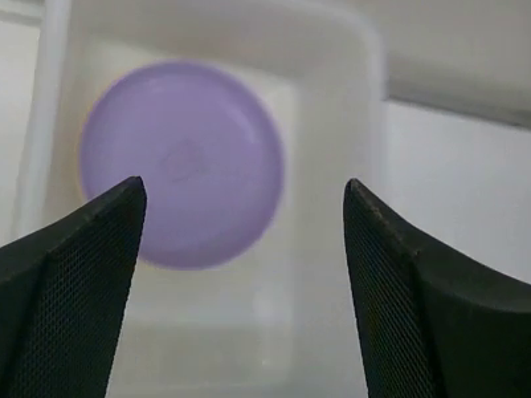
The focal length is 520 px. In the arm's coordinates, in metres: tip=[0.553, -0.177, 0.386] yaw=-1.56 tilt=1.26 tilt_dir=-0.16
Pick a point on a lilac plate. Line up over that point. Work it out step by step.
Lilac plate: pixel (180, 125)
Where the gripper would land: (65, 266)
Gap right in the picture ≈ 0.090 m
Gap up in the picture ≈ 0.138 m
Picture right, in the arm's axes = (cos(yaw), sin(yaw)) = (cos(-1.56), sin(-1.56)) = (0.011, -1.000)
Picture up, in the arm's axes = (-sin(yaw), cos(yaw)) = (1.000, 0.011)
Move = gap right * picture right + gap up * picture up = 0.090 * (0.011, -1.000) + 0.138 * (1.000, 0.011) = (0.139, -0.088) m
New position = tip + move = (0.553, -0.177) + (0.139, -0.088) = (0.692, -0.265) m
Distance to move = sqrt(0.139^2 + (-0.088)^2) = 0.165 m
Already lined up (within 0.02 m)? 0.165 >= 0.02, so no
